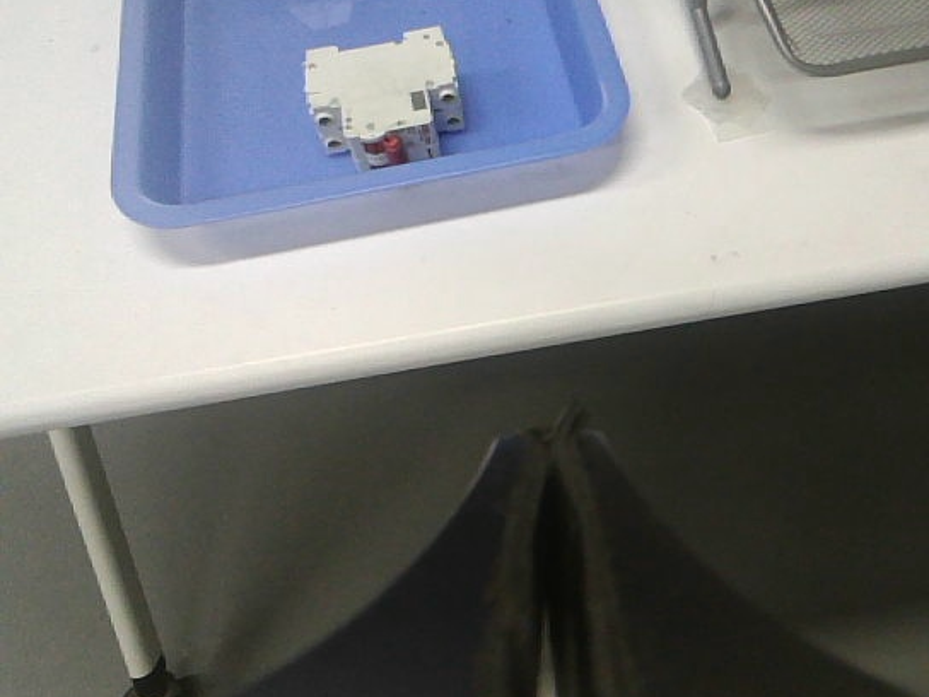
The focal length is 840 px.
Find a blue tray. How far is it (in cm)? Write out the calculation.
Position in the image: (214, 134)
Opposite edges: (120, 76), (622, 76)
Size in the image = 622 - 120 = 502 px
Physical size ≈ 26.5 cm
Distance from the camera = focal length · physical size / size in the image = 840 · 26.5 / 502 = 44.3 cm
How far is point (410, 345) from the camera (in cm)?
39.4
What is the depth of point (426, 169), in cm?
40.7
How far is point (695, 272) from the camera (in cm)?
40.7
